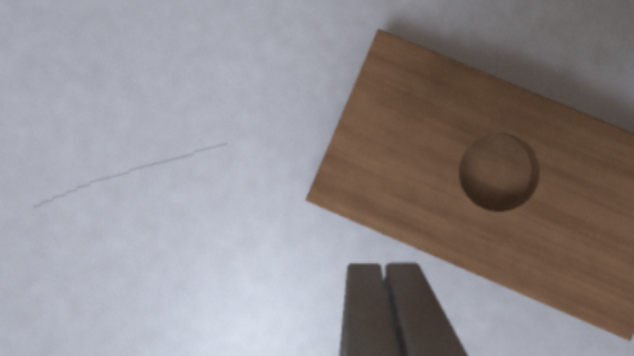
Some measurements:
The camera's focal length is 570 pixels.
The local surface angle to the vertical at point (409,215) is 90°.
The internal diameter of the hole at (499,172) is 23 millimeters.
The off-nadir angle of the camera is 6°.
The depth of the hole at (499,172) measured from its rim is 9 millimeters.
